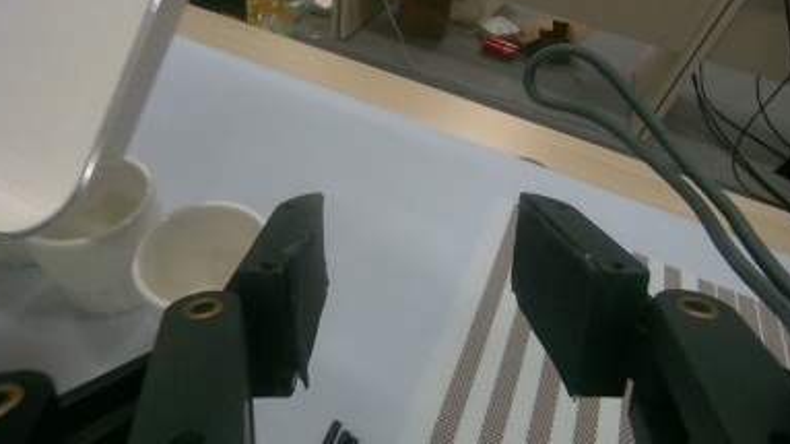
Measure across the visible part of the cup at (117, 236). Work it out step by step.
Actual span ~ 6.9 cm
Edges: (62, 292), (156, 198)
Apparent span = sqrt((156 - 62)**2 + (292 - 198)**2) = 133 px
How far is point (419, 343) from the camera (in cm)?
25.8
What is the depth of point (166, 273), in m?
0.222
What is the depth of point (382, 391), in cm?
23.8
